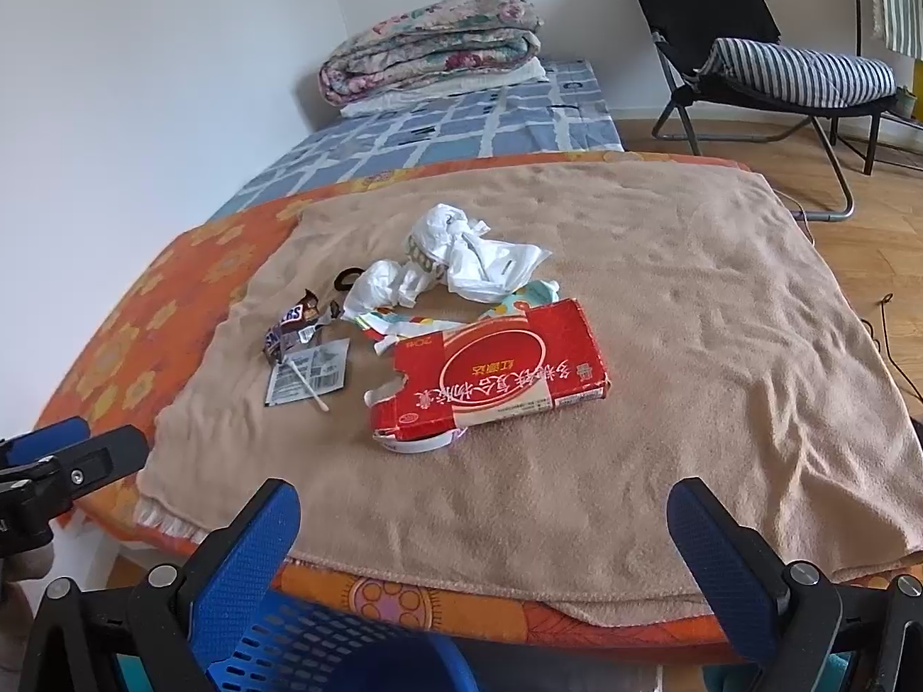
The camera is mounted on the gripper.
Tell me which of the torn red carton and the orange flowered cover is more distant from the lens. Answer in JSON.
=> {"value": "orange flowered cover"}
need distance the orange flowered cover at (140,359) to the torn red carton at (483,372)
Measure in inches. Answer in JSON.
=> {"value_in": 20.8}
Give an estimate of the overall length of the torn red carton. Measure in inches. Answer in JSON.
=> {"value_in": 5.3}
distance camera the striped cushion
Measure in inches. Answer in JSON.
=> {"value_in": 24.6}
